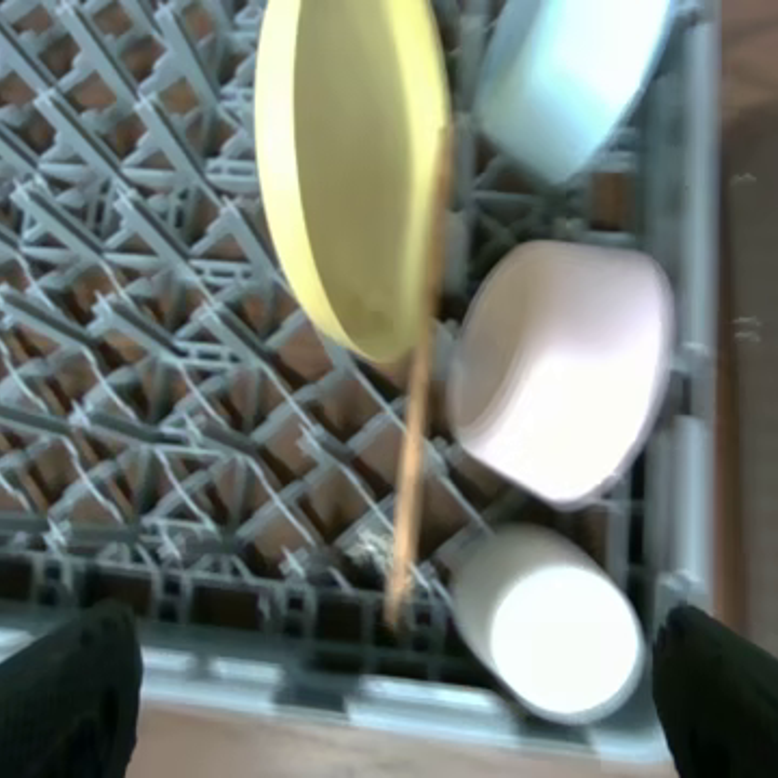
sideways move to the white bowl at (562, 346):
right 63 mm
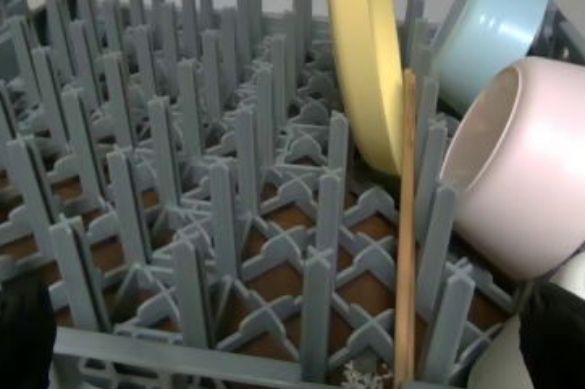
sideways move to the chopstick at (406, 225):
right 63 mm
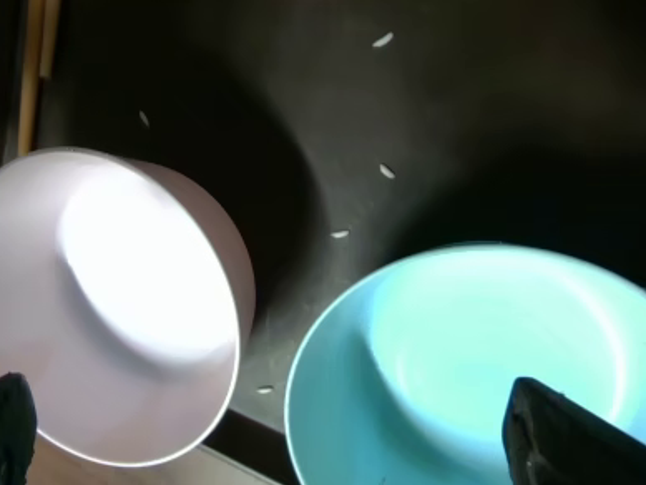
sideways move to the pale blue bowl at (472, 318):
right 73 mm
